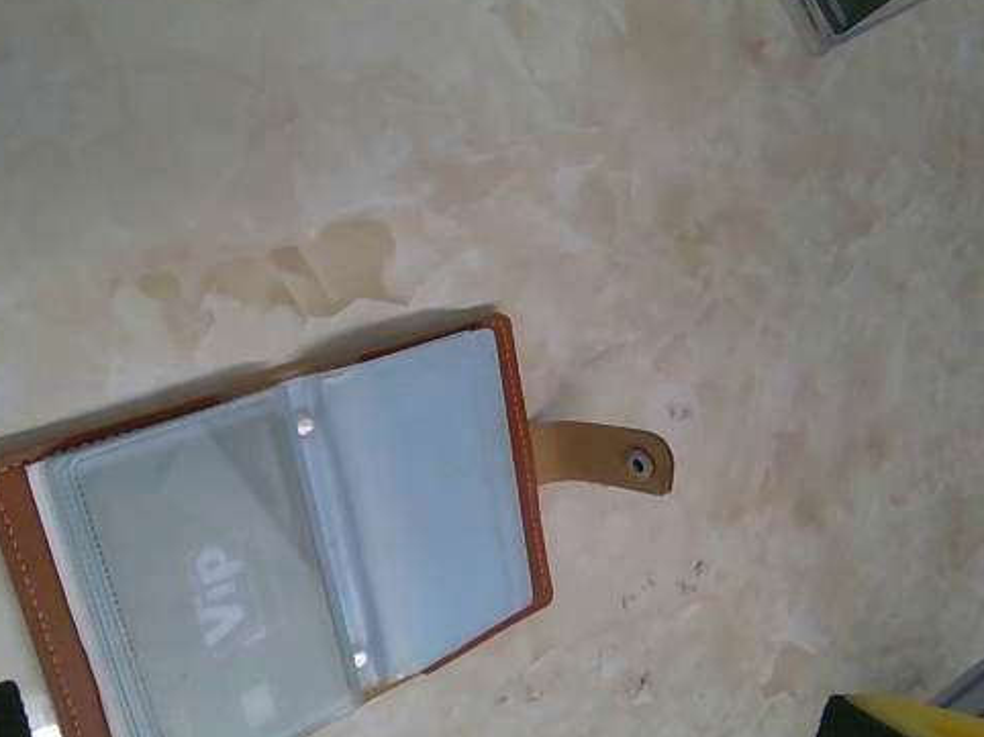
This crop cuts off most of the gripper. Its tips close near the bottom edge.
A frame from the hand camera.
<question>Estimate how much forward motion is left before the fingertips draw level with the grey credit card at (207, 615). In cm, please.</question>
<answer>9.3 cm</answer>
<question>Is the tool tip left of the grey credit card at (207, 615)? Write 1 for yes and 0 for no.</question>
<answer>0</answer>
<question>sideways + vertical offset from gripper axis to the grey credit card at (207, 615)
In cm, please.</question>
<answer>left by 5.4 cm / down by 5.8 cm</answer>
